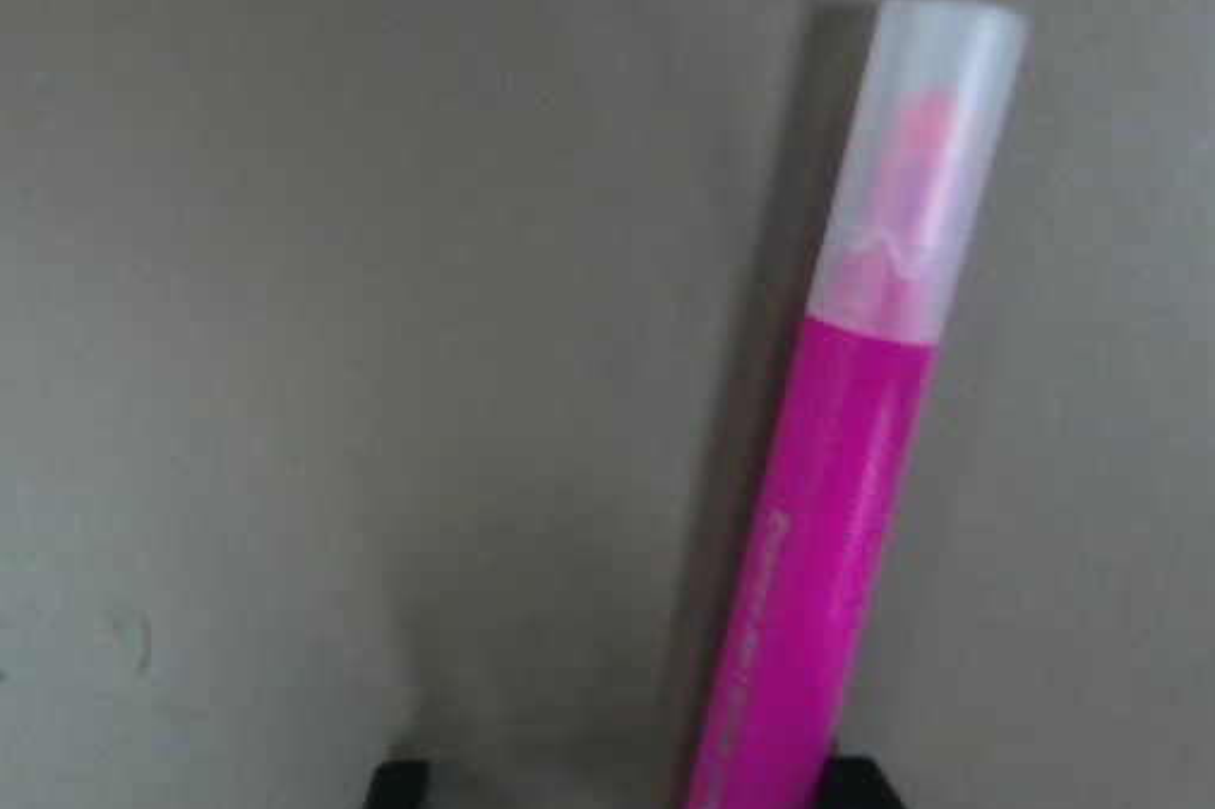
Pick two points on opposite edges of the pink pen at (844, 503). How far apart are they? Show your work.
Physical size ≈ 1.5 cm
Opposite edges: (763, 482), (889, 515)
Size in pixels = √((889 − 763)² + (515 − 482)²) = 130 px
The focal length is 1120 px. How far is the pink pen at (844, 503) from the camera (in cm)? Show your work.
Distance = focal length × physical size ÷ size in pixels = 1120 × 1.5 ÷ 130 = 12.9 cm
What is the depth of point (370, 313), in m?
0.133
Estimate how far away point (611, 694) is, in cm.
14.9
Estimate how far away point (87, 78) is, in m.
0.125
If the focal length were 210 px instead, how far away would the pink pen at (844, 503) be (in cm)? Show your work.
Distance = focal length × physical size ÷ size in pixels = 210 × 1.5 ÷ 130 = 2.4 cm
